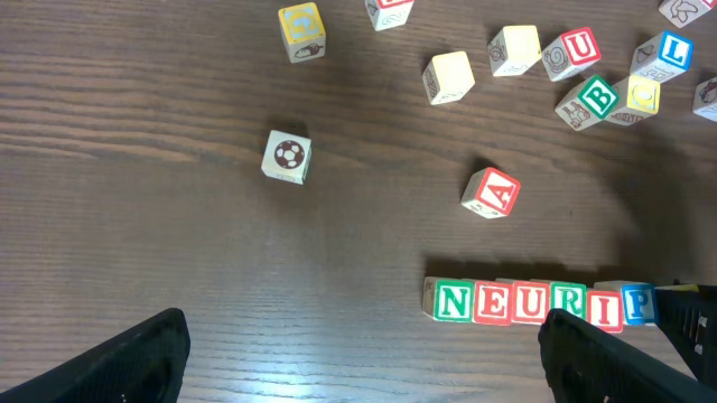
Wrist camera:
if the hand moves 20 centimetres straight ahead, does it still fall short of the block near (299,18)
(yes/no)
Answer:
yes
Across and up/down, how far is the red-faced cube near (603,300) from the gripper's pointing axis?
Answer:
right: 0.186 metres, down: 0.118 metres
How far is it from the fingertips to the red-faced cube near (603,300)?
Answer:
0.264 metres
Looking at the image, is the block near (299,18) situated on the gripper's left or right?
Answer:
left
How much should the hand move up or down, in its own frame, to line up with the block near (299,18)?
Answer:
up: 0.077 metres
